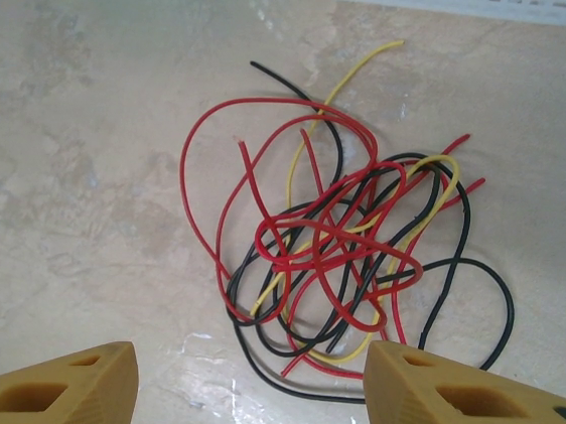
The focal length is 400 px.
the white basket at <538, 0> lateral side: right
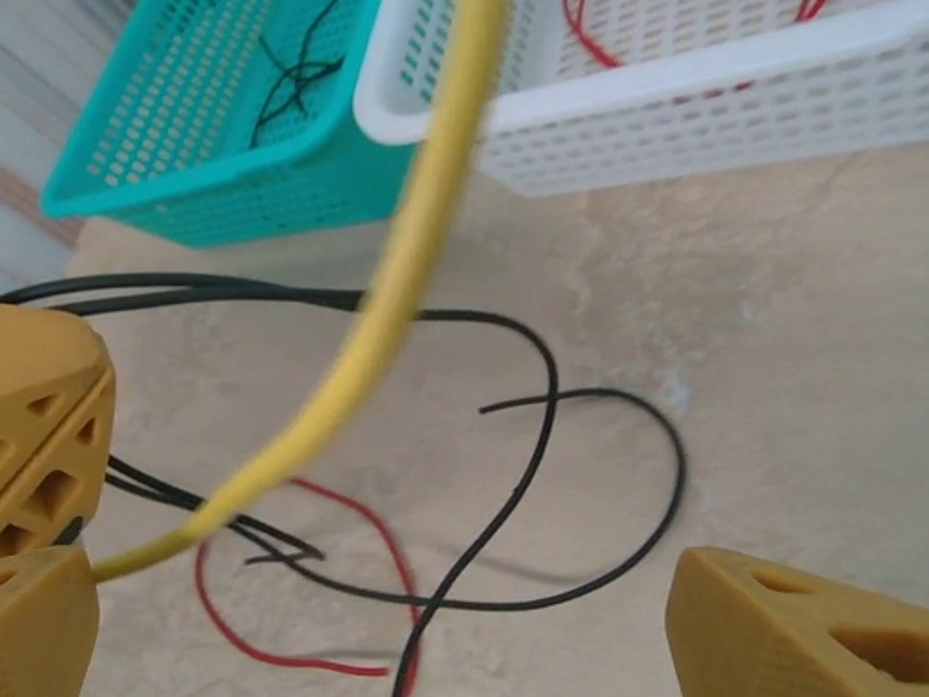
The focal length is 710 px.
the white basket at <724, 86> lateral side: right
